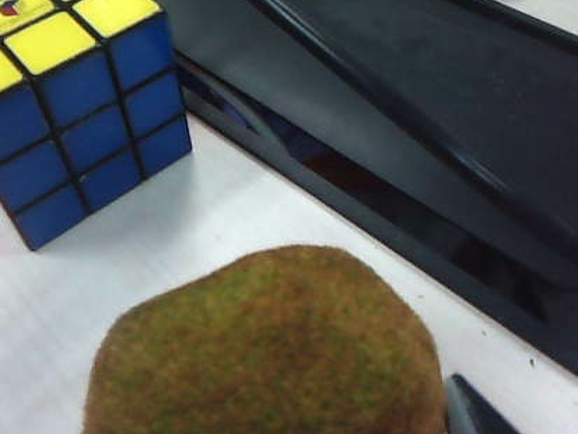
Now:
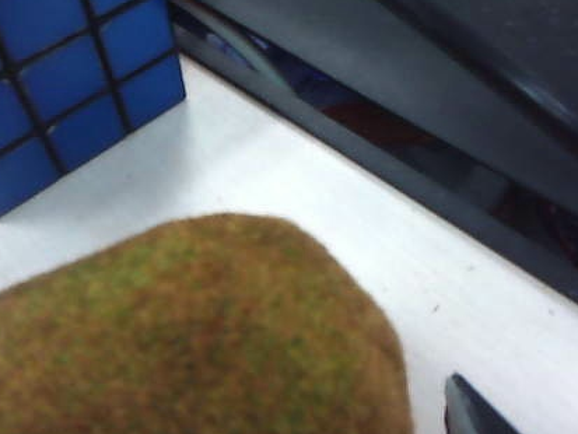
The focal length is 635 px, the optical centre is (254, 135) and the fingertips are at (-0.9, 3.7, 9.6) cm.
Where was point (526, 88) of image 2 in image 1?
[460, 157]
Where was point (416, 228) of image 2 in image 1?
[378, 262]
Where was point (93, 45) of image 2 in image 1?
[119, 112]
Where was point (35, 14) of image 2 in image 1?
[77, 92]
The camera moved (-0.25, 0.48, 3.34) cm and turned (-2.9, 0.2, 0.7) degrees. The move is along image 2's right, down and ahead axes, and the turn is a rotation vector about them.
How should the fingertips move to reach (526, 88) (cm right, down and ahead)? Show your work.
In image 1: (460, 157)
Lens distortion: small
Corrected for the turn = (460, 157) rotated by (2.9, -0.2, -0.7) degrees = (458, 122)
Disparity in x = 458 - 526 = -68 px
Pixels from centre = 458 - 254 = 204 px
Depth = (focal length × move right - pixels from centre × move ahead) / disparity = (635 × (-0.25) - 204 × 3.34) / (-68) = (-158.75 - 681.36) / (-68) = -840.11 / (-68) = 12.4 cm
Right of the camera = (x - centre x) × depth / focal length = (526 - 254) × 12.4 / 635 = 5.3 cm
Down from the camera = (y - centre y) × depth / focal length = (88 - 135) × 12.4 / 635 = -0.9 cm
Offset = (right, down, depth) - fingertips = (5.3, -0.9, 12.4) - (-0.9, 3.7, 9.6) = (6.2, -4.6, 2.8) cm
Between the fingers? no
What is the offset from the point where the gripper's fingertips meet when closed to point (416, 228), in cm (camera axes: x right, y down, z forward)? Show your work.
In image 1: (378, 262)
Lens distortion: small
Corrected for the turn = (378, 262) rotated by (2.9, -0.2, -0.7) degrees = (376, 227)
Disparity in x = 376 - 416 = -40 px
Pixels from centre = 376 - 254 = 122 px
Depth = (focal length × move right - pixels from centre × move ahead) / disparity = (635 × (-0.25) - 122 × 3.34) / (-40) = (-158.75 - 407.48) / (-40) = -566.23 / (-40) = 14.2 cm
Right of the camera = (x - centre x) × depth / focal length = (416 - 254) × 14.2 / 635 = 3.6 cm
Down from the camera = (y - centre y) × depth / focal length = (228 - 135) × 14.2 / 635 = 2.1 cm
Offset = (right, down, depth) - fingertips = (3.6, 2.1, 14.2) - (-0.9, 3.7, 9.6) = (4.5, -1.6, 4.6) cm
Between the fingers? no
